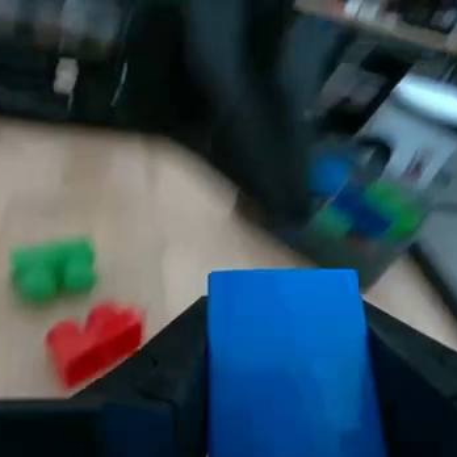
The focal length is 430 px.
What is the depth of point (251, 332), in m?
0.082
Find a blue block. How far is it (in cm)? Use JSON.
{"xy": [294, 422], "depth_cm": 7.5}
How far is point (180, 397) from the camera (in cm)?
6.2
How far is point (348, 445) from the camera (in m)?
0.074
